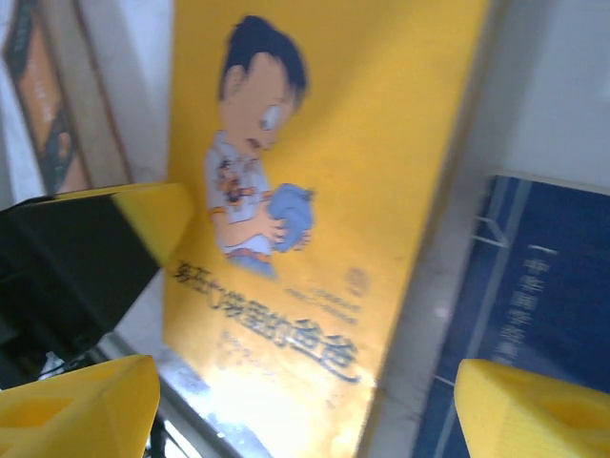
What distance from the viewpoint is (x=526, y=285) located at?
0.100m

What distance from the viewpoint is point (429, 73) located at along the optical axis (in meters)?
0.103

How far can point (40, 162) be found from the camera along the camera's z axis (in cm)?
32.9

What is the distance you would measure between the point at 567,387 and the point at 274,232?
0.352 feet

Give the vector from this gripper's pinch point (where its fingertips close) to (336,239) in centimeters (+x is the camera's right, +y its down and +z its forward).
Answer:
(1.1, -3.4, 4.0)

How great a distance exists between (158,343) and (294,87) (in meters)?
0.221

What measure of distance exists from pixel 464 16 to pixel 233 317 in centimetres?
15.2

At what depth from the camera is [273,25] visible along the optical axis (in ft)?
0.437

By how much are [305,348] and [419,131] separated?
97mm

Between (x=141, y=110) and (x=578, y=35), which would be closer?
(x=578, y=35)

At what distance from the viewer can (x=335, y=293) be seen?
0.455 ft

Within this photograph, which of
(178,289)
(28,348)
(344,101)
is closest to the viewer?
(344,101)

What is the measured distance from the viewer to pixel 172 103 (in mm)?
183

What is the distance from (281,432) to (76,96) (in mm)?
242

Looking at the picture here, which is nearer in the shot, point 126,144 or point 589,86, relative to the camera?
point 589,86

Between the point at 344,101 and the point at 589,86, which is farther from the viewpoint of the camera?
the point at 344,101

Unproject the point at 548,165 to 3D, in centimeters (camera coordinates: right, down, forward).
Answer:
(6.5, -1.8, 10.0)

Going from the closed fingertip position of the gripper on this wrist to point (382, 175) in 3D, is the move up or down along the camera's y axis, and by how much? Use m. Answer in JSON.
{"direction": "up", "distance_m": 0.054}

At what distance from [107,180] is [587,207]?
0.829 ft

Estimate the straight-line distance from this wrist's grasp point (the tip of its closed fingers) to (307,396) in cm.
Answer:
7.6

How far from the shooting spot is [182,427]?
0.912ft

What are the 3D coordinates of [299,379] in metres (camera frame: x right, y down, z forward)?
(-0.002, 0.064, 0.162)

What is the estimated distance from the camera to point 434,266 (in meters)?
0.126

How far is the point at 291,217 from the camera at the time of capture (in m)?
0.146

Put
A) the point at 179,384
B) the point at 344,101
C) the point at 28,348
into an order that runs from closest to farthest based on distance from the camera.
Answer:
the point at 344,101 → the point at 28,348 → the point at 179,384

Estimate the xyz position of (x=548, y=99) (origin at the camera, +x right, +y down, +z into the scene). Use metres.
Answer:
(0.064, -0.035, 0.097)

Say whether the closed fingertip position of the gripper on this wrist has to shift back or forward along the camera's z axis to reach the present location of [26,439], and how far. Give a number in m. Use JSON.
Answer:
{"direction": "back", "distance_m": 0.036}
